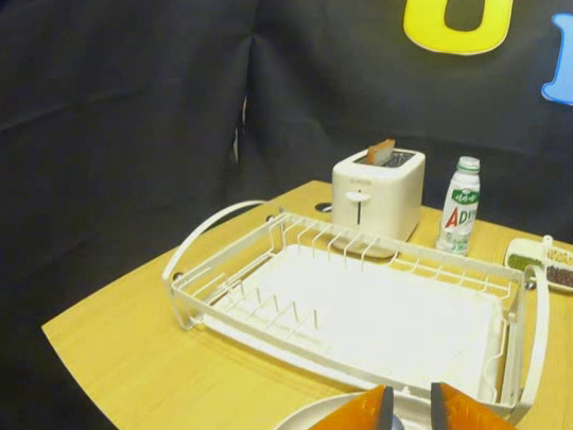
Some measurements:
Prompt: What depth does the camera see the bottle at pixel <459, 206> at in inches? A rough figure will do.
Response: roughly 20in

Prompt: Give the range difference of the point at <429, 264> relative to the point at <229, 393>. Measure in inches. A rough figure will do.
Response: roughly 8in

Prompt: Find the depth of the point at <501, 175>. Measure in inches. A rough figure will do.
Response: roughly 31in

